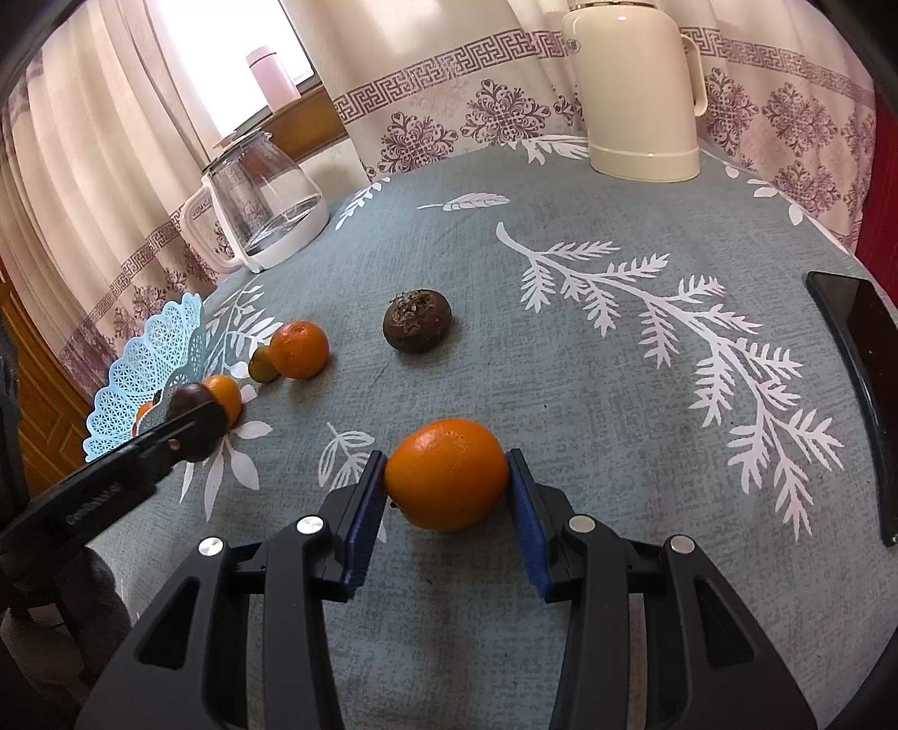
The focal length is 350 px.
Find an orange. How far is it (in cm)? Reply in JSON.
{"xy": [447, 472], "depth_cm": 10.0}
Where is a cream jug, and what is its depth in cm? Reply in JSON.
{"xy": [644, 105], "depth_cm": 19.9}
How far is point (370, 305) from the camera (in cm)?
24.7
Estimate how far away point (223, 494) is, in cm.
17.5
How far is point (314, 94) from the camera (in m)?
0.435
